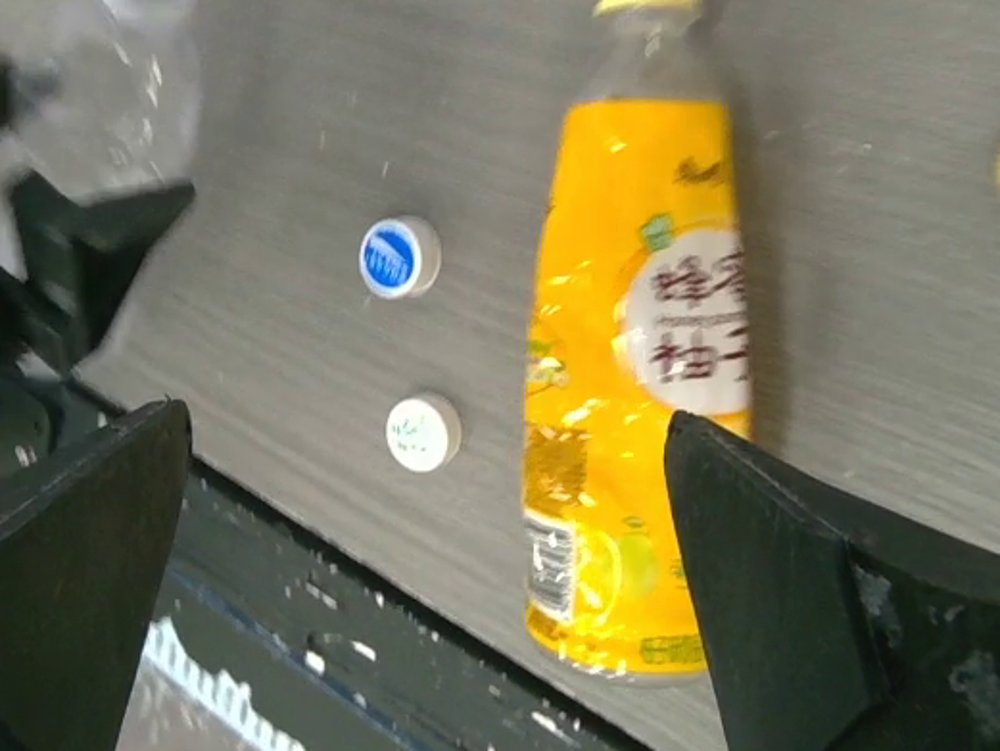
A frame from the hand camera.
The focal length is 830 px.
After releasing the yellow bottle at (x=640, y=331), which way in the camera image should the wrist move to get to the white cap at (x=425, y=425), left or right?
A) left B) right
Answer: A
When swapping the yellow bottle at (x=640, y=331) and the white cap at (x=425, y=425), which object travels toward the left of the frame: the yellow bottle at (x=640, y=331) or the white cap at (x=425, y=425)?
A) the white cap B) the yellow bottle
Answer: B
